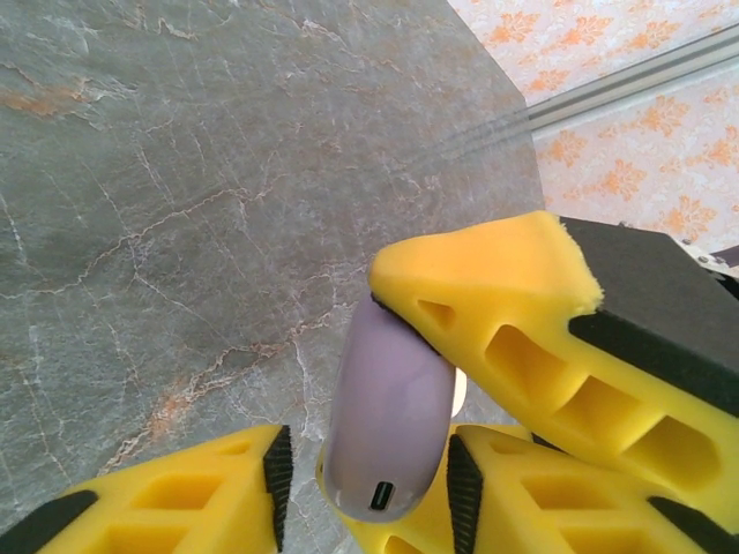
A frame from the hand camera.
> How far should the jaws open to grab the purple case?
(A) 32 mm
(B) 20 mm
(B) 20 mm
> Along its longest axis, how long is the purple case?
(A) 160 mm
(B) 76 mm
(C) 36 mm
(C) 36 mm
